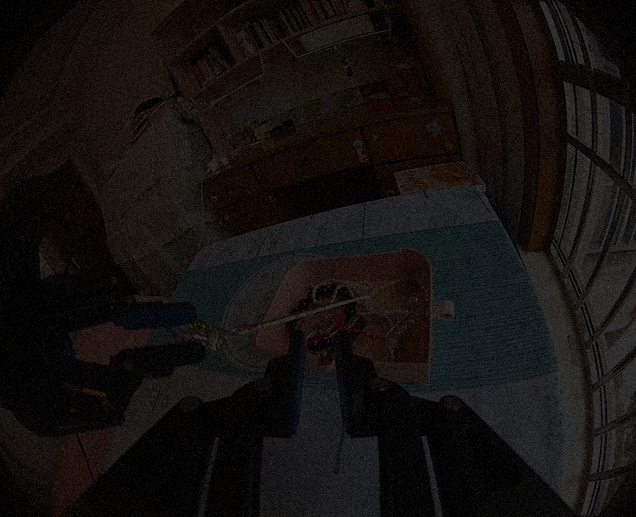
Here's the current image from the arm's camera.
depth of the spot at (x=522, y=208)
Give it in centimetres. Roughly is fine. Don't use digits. Fifty-five centimetres
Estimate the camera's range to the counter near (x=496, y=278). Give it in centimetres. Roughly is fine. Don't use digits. Twenty-three centimetres
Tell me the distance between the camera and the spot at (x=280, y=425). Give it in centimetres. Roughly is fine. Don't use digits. Seven centimetres
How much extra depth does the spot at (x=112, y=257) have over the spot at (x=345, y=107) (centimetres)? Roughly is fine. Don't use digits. Seventy-three centimetres
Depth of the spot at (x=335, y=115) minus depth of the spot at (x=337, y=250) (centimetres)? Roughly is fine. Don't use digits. Sixty-three centimetres
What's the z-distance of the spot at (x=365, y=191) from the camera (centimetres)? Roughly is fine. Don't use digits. One hundred twenty-five centimetres
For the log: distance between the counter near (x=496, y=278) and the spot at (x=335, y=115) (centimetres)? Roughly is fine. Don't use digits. One hundred eleven centimetres
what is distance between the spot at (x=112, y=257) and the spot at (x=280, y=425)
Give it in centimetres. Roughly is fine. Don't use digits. Two hundred seventy-eight centimetres
